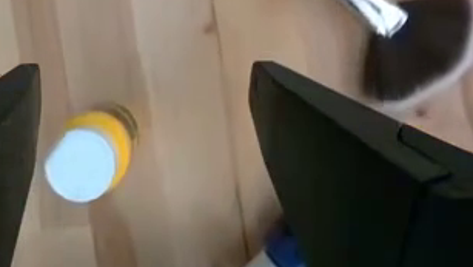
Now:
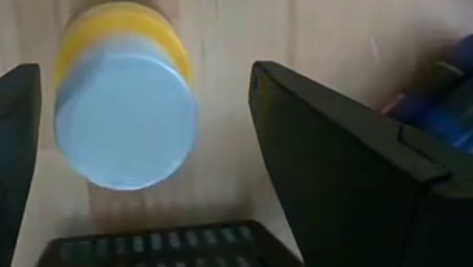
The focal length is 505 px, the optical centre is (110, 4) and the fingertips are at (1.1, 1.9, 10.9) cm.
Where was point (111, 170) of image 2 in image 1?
[77, 194]
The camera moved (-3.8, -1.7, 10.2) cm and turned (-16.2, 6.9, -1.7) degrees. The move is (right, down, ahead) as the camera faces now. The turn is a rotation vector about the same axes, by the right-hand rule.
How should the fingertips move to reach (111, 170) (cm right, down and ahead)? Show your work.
Same point in image 1: (77, 194)
Lens distortion: small
Corrected for the turn = (77, 194) rotated by (16.2, -6.9, 1.7) degrees = (15, 43)
Shift in y = 43 − 170 = -127 px
Pixels from centre = 43 − 4 = 39 px
Depth = (focal length × move down − pixels from centre × move ahead) ÷ shift = (505 × (-1.7) − 39 × 10.2) ÷ (-127) = (-858.5 − 397.8) ÷ (-127) = -1256.3 ÷ (-127) = 9.9 cm
Right of the camera = (x − centre x) × depth ÷ focal length = (111 − 110) × 9.9 ÷ 505 = 0.0 cm
Down from the camera = (y − centre y) × depth ÷ focal length = (170 − 4) × 9.9 ÷ 505 = 3.3 cm
Offset = (right, down, depth) − fingertips = (0.0, 3.3, 9.9) − (1.1, 1.9, 10.9) = (-1.1, 1.4, -1.0) cm
Would closing now pinch that exact spot? yes
